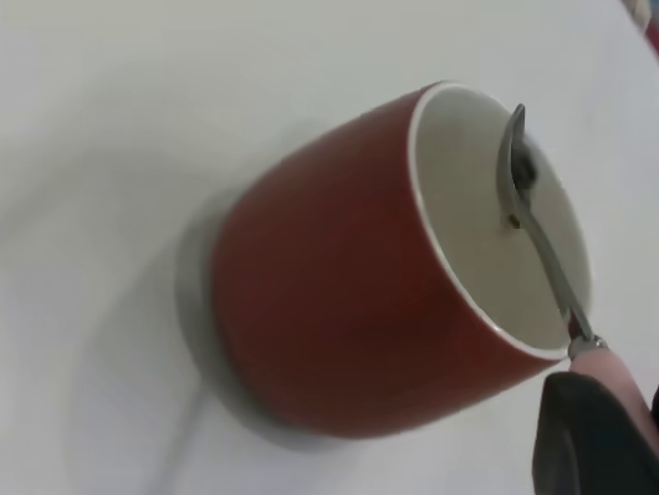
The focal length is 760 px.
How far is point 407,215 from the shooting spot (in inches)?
6.89

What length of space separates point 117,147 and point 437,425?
151 millimetres

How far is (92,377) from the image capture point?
0.662ft

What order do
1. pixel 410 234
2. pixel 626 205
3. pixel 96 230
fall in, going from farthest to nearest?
pixel 626 205
pixel 96 230
pixel 410 234

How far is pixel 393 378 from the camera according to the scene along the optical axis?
198 millimetres

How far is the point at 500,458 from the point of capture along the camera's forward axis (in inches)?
11.84

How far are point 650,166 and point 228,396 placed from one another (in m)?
0.438

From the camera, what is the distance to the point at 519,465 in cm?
30.7

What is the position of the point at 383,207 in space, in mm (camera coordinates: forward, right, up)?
(178, 13, 10)

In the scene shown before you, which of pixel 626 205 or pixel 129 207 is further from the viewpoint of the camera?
pixel 626 205

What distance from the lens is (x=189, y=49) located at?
27.4cm

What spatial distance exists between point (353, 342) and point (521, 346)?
4.1cm

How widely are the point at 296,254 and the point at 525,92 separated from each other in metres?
0.306

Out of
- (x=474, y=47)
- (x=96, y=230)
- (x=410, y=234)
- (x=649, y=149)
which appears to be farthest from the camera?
(x=649, y=149)

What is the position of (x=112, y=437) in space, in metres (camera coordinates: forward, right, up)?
(0.199, -0.057, -0.050)

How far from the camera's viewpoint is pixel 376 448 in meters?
0.259

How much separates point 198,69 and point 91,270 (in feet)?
0.307

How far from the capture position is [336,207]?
187 mm

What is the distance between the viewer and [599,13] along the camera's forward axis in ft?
1.994

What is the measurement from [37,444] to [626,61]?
555mm

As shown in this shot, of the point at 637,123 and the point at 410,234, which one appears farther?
the point at 637,123

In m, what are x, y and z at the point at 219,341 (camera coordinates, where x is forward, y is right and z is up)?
(0.233, -0.034, -0.029)

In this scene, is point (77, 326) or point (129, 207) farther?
point (129, 207)
